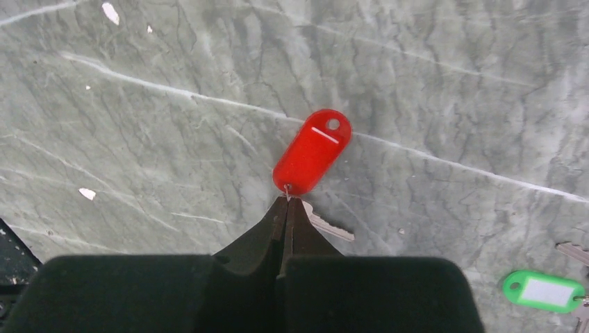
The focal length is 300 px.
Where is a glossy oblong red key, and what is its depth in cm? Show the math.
Location: (321, 139)
Edges: (293, 140), (331, 165)
Size in the image = √((331 - 293)² + (165 - 140)²) = 45 px
Physical size ≈ 2.1 cm
Depth = focal length · physical size / size in the image = 300 · 2.1 / 45 = 14.0 cm
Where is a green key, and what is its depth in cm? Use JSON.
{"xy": [538, 291], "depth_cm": 17.8}
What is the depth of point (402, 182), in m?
0.151
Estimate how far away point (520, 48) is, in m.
0.113
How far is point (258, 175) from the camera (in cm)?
15.6
